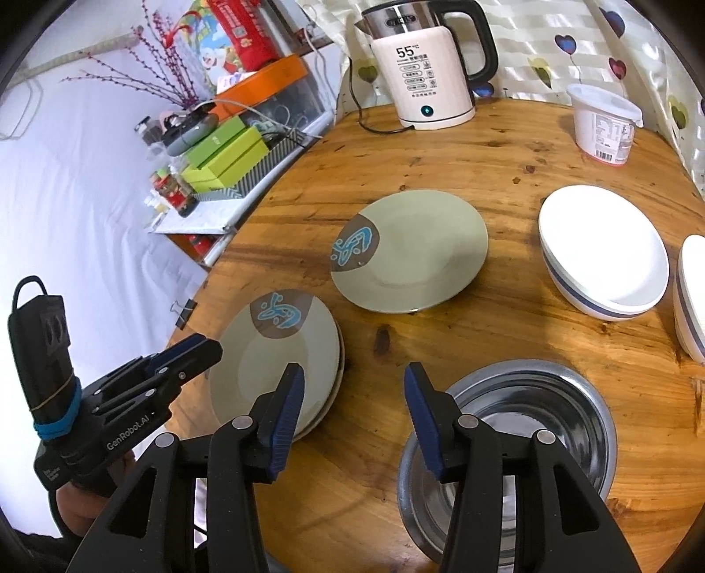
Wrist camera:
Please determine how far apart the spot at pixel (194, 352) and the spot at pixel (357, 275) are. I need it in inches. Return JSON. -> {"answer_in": 6.1}
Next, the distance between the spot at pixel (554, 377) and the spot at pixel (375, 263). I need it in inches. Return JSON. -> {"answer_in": 7.2}
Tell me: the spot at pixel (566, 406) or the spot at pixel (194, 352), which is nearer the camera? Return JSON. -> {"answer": "spot at pixel (566, 406)"}
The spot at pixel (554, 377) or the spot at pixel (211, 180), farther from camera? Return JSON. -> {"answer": "spot at pixel (211, 180)"}
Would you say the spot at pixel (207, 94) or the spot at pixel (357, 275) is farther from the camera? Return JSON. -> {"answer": "spot at pixel (207, 94)"}
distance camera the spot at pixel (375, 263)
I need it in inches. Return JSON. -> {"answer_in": 10.0}
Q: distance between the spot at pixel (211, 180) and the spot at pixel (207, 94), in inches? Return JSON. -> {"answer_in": 19.2}
